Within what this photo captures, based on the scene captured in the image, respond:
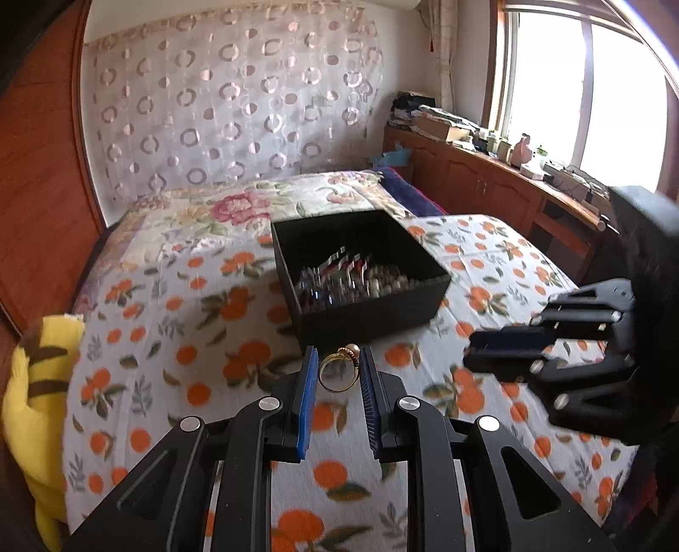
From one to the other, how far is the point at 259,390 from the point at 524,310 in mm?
295

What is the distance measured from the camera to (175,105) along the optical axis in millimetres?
1227

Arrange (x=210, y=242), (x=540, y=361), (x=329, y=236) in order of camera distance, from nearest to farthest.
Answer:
(x=540, y=361) → (x=329, y=236) → (x=210, y=242)

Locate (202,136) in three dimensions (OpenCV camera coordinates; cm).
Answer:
(-99.5, -111.0, 147.8)

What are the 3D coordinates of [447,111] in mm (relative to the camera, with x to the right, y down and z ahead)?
(877, -1439, 1616)

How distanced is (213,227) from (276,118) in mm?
1279

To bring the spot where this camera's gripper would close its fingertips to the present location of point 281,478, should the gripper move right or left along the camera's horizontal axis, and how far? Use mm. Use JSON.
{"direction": "left", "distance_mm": 36}

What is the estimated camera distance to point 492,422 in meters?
0.064

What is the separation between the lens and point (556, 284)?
0.297 meters

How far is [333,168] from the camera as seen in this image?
2034 millimetres

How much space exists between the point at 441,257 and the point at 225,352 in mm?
274

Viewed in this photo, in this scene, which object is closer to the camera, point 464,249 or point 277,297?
point 277,297

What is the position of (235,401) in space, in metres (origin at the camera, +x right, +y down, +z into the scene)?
(-0.076, 0.083, 0.169)

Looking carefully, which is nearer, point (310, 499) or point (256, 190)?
point (310, 499)

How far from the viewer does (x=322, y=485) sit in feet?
0.427

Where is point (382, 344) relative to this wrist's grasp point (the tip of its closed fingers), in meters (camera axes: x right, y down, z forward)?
(0.038, 0.012, 0.086)

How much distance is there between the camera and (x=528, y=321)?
0.790 ft

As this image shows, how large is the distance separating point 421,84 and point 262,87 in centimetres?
136.8

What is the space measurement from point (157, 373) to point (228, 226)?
82.3cm

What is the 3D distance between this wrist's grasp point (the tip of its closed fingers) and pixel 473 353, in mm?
83

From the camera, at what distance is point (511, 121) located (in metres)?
1.344

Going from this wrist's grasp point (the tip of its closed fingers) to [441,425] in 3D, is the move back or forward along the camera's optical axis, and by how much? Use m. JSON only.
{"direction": "back", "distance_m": 0.064}

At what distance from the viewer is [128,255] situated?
64.9cm

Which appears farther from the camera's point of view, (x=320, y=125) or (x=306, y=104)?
(x=320, y=125)

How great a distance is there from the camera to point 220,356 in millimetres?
196

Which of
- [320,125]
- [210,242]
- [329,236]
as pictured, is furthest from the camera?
[320,125]

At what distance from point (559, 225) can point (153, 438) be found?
4.891 feet
